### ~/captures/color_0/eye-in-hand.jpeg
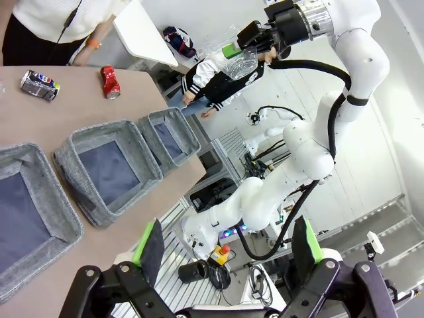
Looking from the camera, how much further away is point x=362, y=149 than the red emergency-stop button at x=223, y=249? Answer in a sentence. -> The gap is 1957 millimeters.
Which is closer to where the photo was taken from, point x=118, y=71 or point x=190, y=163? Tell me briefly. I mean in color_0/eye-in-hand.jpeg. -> Looks like point x=118, y=71.
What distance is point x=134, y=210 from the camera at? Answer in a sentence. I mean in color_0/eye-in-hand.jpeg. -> Its depth is about 667 millimeters.
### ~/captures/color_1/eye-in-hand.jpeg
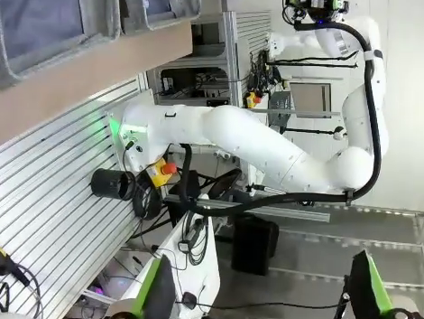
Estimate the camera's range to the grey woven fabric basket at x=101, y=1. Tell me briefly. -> Approximately 580 millimeters.
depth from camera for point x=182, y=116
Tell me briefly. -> Roughly 901 millimeters from the viewpoint.
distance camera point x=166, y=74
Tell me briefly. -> Around 2252 millimeters.
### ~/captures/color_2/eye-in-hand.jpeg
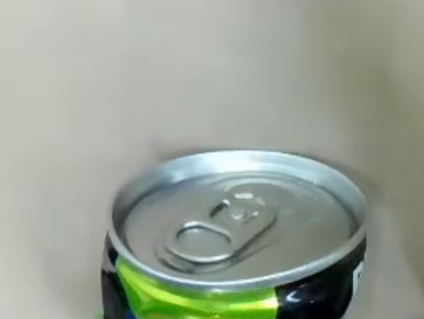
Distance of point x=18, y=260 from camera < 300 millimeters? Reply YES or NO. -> YES
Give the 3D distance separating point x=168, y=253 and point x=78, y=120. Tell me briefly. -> Around 48 millimeters.
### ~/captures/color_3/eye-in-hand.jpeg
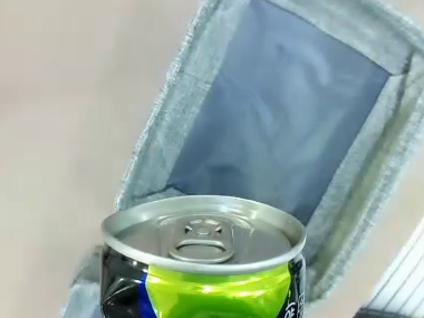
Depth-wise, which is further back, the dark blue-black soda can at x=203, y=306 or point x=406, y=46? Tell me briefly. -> Probably point x=406, y=46.
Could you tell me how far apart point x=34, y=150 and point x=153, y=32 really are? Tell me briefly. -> Roughly 184 millimeters.
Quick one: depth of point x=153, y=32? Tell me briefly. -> Looks like 391 millimeters.
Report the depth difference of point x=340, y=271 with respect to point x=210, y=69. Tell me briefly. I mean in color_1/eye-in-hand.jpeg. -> Roughly 666 millimeters farther from the camera.
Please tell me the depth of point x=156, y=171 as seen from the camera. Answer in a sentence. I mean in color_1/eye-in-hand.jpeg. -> The depth is 1069 millimeters.
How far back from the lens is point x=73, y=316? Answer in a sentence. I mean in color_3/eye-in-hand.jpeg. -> I'd estimate 447 millimeters.
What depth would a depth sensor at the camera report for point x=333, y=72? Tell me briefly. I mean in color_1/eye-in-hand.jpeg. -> Maybe 2950 millimeters.
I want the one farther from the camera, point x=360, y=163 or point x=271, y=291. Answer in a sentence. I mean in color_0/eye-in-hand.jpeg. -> Point x=360, y=163 is more distant.
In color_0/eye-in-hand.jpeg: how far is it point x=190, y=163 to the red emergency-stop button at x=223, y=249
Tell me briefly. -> 431 millimeters or so.
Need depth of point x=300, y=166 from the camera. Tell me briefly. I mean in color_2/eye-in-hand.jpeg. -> Around 134 millimeters.
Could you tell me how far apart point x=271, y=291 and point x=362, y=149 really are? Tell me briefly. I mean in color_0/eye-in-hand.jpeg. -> Looks like 2731 millimeters.
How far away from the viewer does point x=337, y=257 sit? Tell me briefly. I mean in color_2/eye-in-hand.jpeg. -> Around 109 millimeters.
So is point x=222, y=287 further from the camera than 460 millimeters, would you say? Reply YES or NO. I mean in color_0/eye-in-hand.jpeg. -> YES
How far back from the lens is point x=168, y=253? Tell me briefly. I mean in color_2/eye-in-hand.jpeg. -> About 116 millimeters from the camera.
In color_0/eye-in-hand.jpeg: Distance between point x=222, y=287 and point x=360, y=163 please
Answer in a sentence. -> My estimate is 2998 millimeters.
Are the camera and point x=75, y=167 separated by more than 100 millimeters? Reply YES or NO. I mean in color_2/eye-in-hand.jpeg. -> YES
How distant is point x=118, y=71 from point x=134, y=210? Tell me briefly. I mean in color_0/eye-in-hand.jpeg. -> About 613 millimeters, straight-line.
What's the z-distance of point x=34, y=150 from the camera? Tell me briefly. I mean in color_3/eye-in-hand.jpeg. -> Roughly 423 millimeters from the viewpoint.
